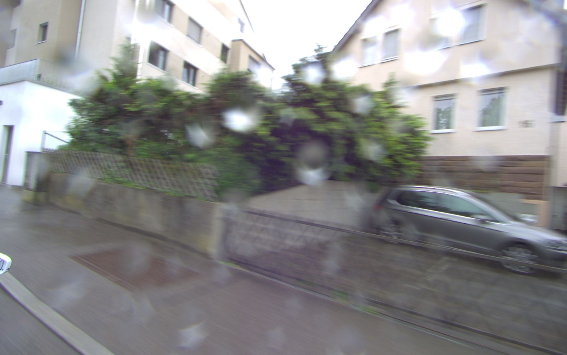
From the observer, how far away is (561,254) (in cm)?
575

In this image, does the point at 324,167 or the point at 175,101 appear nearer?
the point at 175,101

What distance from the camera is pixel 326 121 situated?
6102mm

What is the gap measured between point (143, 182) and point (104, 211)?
1419 millimetres

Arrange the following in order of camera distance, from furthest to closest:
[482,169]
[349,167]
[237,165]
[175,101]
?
[482,169] → [349,167] → [175,101] → [237,165]

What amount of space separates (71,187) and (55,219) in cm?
108

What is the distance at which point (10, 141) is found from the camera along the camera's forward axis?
1105cm

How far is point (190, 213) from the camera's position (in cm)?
504

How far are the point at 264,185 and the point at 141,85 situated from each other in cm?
328

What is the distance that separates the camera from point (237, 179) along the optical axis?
5.02m

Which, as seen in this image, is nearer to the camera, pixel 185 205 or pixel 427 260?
pixel 185 205

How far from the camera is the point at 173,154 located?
613 centimetres

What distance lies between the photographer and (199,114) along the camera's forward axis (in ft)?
17.7

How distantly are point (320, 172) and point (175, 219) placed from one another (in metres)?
3.57

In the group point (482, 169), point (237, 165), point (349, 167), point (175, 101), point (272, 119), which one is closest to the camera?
point (237, 165)

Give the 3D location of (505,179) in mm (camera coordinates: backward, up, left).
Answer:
(-9601, 198, -7274)

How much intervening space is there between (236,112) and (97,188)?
4000 millimetres

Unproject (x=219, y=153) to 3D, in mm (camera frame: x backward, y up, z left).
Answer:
(-5116, 540, 1137)

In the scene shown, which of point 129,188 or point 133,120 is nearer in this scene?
point 129,188

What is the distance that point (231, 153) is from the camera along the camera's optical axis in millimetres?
4815

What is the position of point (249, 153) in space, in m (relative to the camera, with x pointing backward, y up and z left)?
(-6.25, 0.66, 0.75)

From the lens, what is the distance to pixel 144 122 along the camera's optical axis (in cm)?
661

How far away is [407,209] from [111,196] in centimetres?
705
